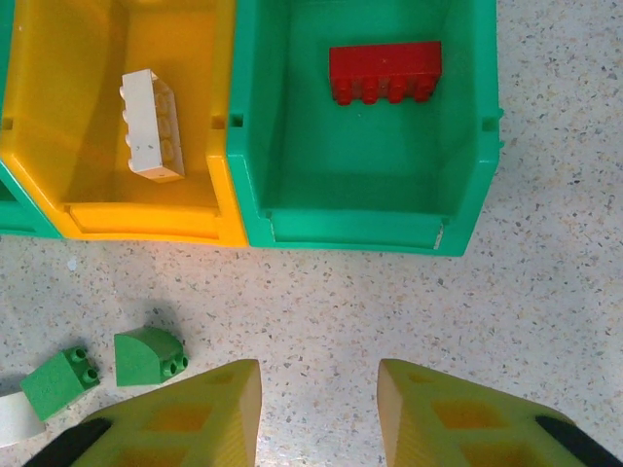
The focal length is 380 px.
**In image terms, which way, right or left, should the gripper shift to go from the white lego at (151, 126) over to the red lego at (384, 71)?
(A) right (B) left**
A

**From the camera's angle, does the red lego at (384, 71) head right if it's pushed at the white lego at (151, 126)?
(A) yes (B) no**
B

